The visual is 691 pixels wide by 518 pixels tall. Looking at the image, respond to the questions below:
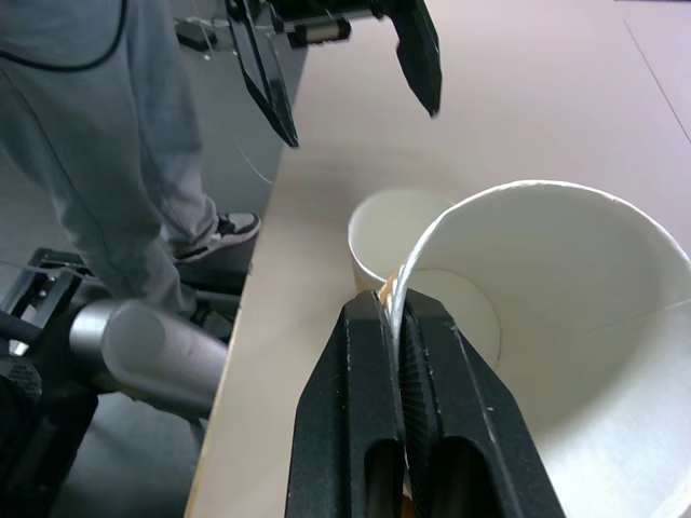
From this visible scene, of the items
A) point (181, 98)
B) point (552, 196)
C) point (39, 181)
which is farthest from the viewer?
point (181, 98)

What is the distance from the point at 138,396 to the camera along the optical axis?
1.284ft

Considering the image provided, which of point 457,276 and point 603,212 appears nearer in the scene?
point 603,212

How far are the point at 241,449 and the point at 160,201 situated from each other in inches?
31.01

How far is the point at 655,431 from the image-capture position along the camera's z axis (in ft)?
0.320

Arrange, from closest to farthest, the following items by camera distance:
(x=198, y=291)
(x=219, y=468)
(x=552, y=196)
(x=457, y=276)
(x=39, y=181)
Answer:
(x=552, y=196), (x=457, y=276), (x=219, y=468), (x=39, y=181), (x=198, y=291)

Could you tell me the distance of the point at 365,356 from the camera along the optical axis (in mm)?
67

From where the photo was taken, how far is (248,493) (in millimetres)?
243

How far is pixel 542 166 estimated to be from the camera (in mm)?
383

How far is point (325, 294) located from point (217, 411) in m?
0.107

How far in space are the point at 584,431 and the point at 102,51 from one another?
2.086ft

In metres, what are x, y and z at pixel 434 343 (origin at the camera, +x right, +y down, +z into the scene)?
(0.015, 0.014, 0.070)

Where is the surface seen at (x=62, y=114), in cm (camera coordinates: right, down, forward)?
(-35.6, -18.4, 53.9)

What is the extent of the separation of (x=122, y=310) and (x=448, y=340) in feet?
1.254

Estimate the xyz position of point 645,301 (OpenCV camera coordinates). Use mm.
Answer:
(73, 10, 101)

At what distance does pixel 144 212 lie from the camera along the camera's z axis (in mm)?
762

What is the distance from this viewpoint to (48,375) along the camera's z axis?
0.356 metres

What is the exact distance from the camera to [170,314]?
421 millimetres

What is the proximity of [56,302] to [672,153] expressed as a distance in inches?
44.96

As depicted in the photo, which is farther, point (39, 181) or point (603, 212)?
point (39, 181)

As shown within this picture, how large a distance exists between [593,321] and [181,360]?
0.374 m

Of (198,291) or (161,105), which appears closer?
(161,105)

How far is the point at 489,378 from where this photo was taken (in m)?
0.065
